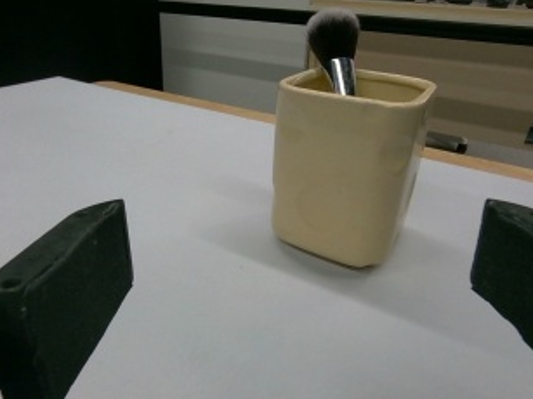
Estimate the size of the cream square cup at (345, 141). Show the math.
Physical span ≈ 13.0 cm
Edges: (323, 257), (360, 70)
Span in pixels = √((360 - 323)² + (257 - 70)²) = 191 px
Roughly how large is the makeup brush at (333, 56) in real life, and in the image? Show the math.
Physical span ≈ 4.8 cm
Edges: (333, 9), (333, 84)
Span in pixels = 84 - 9 = 75 px
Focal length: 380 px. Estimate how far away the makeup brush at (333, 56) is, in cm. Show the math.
Distance = focal length · physical span / span in pixels = 380 · 4.8 / 75 = 24.3 cm
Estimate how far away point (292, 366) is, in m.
0.175
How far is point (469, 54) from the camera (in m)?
1.207
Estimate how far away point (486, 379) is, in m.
0.172
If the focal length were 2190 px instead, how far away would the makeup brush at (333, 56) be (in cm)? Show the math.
Distance = focal length · physical span / span in pixels = 2190 · 4.8 / 75 = 140.2 cm
